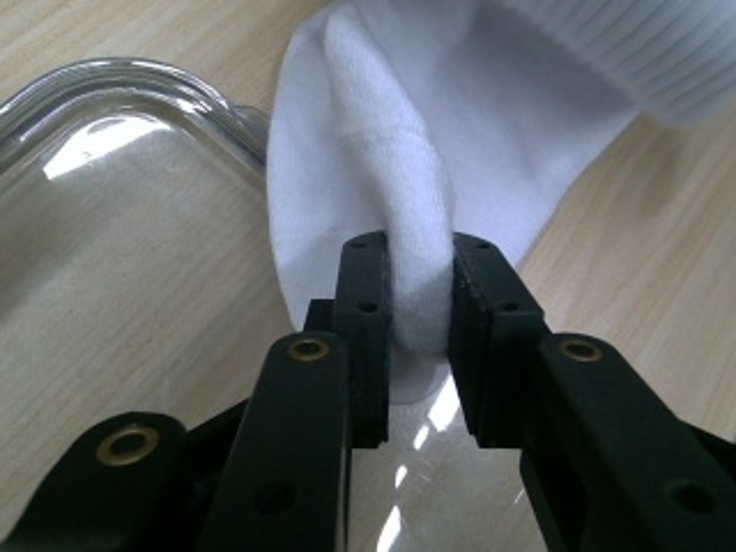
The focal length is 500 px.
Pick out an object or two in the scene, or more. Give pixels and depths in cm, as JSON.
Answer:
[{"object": "smooth foot portion", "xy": [417, 265], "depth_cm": 8.4}]

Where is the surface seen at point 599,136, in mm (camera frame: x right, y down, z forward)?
(61, -37, 130)

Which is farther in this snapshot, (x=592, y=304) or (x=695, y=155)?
(x=695, y=155)

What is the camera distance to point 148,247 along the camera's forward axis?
0.119m

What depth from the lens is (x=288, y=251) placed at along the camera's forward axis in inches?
4.13

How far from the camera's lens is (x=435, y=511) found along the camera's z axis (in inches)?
4.80

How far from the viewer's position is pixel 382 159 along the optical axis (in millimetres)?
87

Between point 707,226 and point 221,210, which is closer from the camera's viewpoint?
point 221,210

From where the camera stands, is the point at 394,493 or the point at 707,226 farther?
the point at 707,226

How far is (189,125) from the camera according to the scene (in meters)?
0.128

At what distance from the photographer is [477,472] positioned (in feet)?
0.414

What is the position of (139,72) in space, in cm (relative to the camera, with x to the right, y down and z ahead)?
(-5.8, -5.2, 12.7)

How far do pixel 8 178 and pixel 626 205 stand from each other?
6.68 inches

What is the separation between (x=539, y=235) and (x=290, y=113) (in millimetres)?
80

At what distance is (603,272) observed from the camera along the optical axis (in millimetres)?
149

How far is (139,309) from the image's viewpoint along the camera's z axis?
116mm

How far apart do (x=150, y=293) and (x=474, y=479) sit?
0.300 ft

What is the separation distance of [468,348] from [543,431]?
0.017 m
